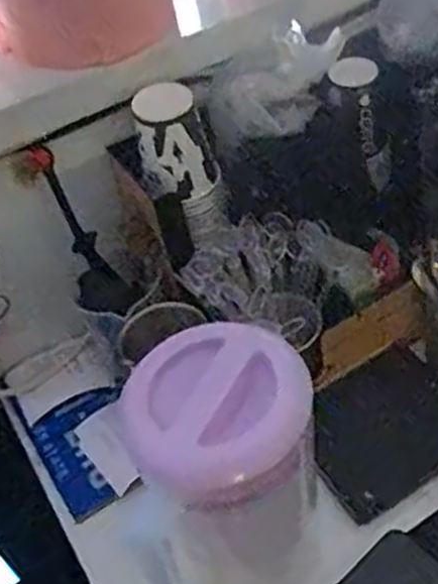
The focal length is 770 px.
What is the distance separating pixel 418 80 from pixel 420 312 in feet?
0.753

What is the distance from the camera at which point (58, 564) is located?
102.8cm

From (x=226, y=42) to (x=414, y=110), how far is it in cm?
20.1

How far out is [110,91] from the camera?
67.4 cm

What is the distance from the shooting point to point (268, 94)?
69.1cm

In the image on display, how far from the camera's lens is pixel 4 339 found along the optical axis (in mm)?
791

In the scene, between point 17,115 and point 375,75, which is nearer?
point 17,115

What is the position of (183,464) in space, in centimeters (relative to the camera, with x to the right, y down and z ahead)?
(-2.1, 10.7, 48.5)

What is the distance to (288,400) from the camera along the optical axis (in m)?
0.503

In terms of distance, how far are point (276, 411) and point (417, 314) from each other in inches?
11.74

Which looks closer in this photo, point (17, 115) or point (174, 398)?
point (174, 398)

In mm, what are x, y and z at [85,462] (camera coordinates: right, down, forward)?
(-125, 161, 753)

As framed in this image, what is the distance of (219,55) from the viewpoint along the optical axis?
69.8 cm

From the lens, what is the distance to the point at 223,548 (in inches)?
26.87

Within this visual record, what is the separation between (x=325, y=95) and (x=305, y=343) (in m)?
0.236

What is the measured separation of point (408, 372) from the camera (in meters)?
0.755

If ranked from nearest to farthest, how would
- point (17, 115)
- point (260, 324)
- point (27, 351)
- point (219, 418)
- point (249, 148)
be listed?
point (219, 418), point (260, 324), point (17, 115), point (249, 148), point (27, 351)

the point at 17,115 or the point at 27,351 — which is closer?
the point at 17,115

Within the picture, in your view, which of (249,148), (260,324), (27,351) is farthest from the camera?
(27,351)

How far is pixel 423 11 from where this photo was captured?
2.307ft

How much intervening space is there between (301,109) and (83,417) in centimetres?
37.0

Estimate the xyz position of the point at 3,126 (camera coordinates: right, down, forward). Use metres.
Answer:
(-0.175, -0.137, 0.654)
